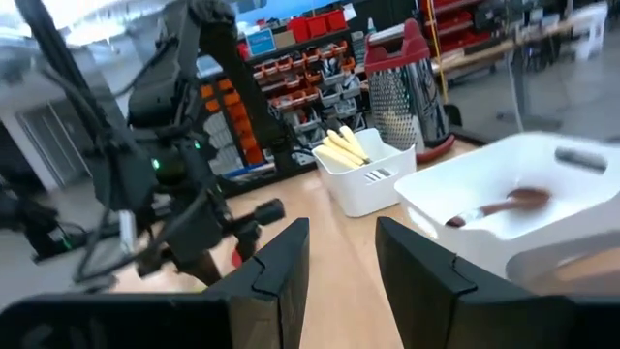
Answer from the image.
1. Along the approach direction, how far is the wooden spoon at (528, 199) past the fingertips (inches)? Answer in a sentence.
Looking down the gripper's axis, the fingertips are behind the wooden spoon at (528, 199) by 9.9 in.
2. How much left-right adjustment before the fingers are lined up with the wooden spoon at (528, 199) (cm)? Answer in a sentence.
The left-right offset of the wooden spoon at (528, 199) with respect to the end effector is 25.3 cm to the right.
